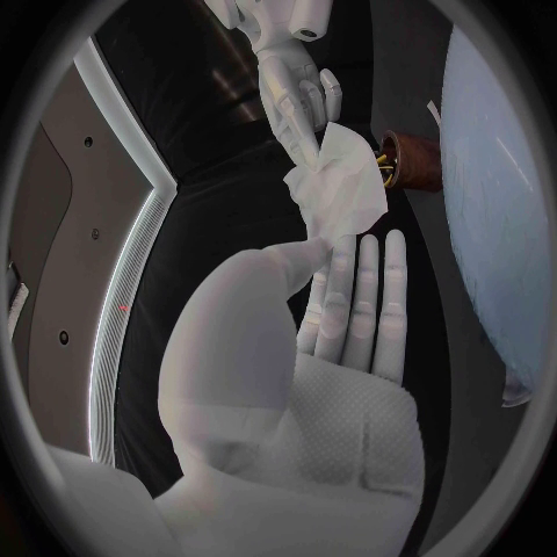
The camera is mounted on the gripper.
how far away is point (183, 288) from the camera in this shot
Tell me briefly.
From the lens, point (183, 288) is about 820 millimetres away.

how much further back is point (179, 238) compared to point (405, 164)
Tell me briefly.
How much farther point (179, 238) is than point (405, 164) from the camera: 808 millimetres.

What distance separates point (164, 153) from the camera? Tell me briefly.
Point (164, 153) appears at a camera distance of 1021 millimetres.

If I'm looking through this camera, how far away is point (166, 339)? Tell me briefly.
From the viewpoint of this photo, point (166, 339) is 750 millimetres away.

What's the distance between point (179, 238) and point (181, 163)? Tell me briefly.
Between point (179, 238) and point (181, 163), the distance is 646 millimetres.

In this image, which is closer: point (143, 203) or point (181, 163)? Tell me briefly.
Out of point (143, 203) and point (181, 163), closest to the camera is point (143, 203).

